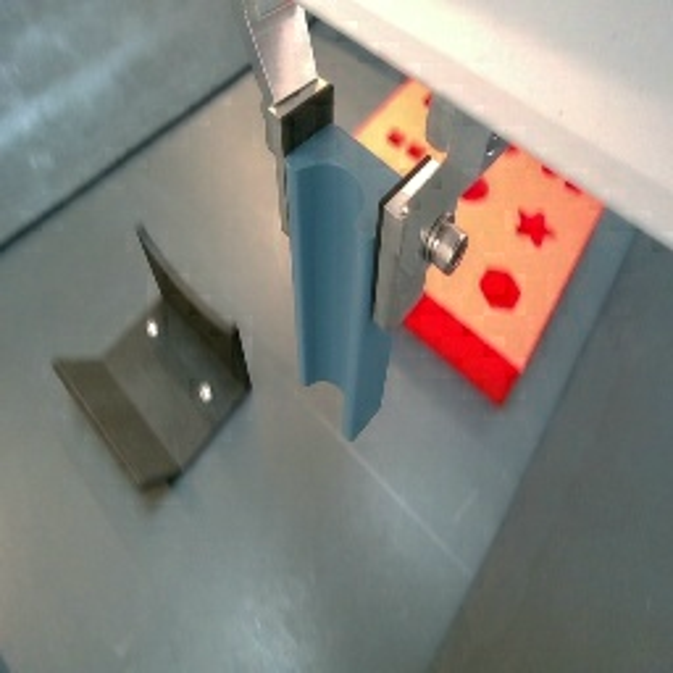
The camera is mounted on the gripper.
(1) Which one is more in the foreground, the spot at <556, 145> or the spot at <437, 230>?
Solution: Of the spot at <556, 145> and the spot at <437, 230>, nearest the camera position is the spot at <556, 145>.
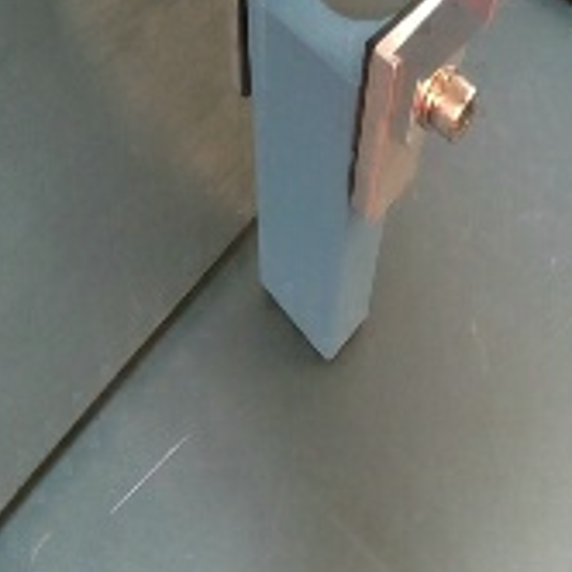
(2) Which one is more in the foreground, the spot at <208, 111> or the spot at <308, 174>?
Solution: Of the spot at <208, 111> and the spot at <308, 174>, nearest the camera position is the spot at <308, 174>.
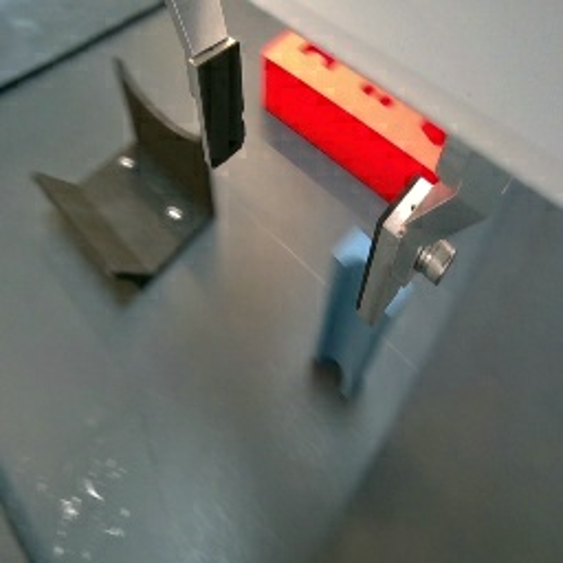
(3) Which one is more in the foreground, the spot at <205, 60> or the spot at <407, 381>?
Solution: Of the spot at <205, 60> and the spot at <407, 381>, nearest the camera position is the spot at <205, 60>.
